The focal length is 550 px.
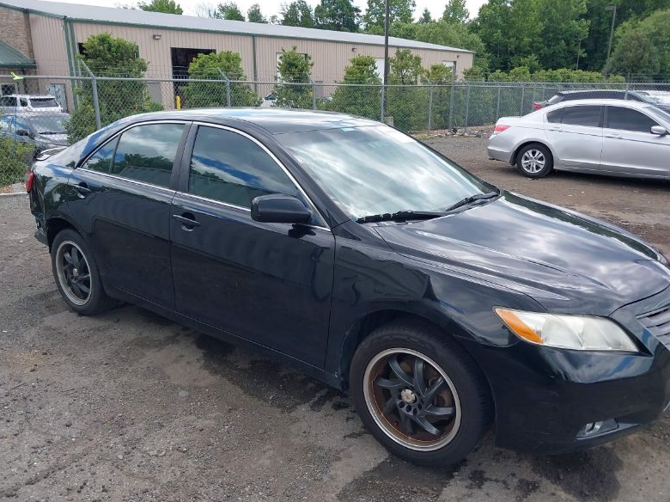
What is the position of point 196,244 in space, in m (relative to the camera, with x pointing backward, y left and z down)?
(-3.49, 0.87, -0.04)

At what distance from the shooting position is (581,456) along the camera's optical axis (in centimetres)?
290

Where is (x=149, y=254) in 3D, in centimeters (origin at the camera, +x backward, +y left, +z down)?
(-381, 127, 2)

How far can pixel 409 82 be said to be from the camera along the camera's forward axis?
24.5 metres

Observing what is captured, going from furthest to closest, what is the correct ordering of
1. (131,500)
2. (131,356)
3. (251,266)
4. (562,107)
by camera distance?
(562,107) → (131,356) → (251,266) → (131,500)

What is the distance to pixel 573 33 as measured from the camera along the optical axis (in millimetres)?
72390

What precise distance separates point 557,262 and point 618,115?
904 cm

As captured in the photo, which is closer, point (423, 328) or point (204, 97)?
point (423, 328)

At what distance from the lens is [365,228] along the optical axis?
114 inches

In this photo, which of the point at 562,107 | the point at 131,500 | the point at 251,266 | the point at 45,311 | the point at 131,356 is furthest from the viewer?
the point at 562,107

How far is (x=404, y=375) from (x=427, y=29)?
2759 inches

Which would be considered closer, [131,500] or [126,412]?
[131,500]

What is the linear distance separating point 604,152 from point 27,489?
10.6 meters

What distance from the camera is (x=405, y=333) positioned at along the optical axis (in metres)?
2.66

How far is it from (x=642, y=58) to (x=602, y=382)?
65.1m

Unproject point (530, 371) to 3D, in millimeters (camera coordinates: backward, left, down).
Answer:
(-2382, -843, 520)

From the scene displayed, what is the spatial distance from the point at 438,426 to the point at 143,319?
280cm

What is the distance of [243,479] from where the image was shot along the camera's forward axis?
8.91ft

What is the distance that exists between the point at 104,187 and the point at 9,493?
222 centimetres

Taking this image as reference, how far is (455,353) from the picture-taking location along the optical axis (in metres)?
2.54

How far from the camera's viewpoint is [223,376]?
12.1 feet

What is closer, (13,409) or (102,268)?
(13,409)

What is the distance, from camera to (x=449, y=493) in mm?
2633
